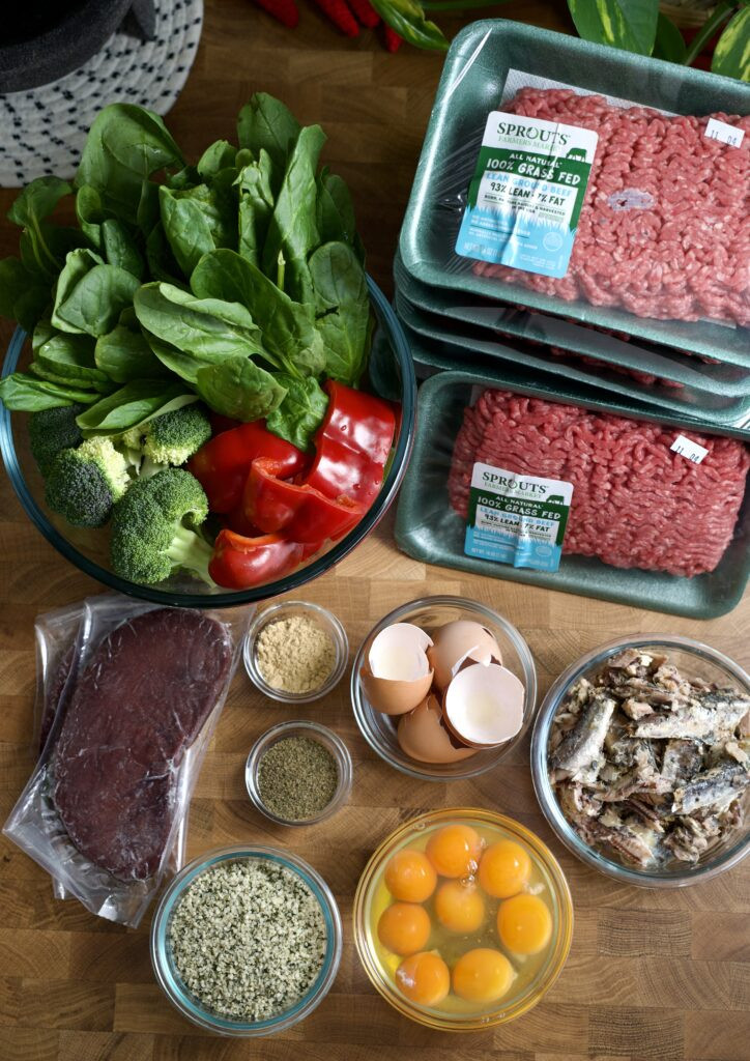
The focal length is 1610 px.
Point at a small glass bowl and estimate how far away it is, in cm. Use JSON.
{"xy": [513, 999], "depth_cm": 96.3}
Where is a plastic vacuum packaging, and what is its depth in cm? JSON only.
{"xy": [53, 686], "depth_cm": 101.4}
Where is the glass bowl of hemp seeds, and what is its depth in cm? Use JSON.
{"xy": [247, 941], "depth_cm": 97.6}
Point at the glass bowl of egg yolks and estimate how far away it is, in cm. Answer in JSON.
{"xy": [461, 920], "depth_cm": 96.4}
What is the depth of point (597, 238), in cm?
87.1
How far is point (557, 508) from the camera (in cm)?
97.4
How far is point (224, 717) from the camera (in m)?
1.011
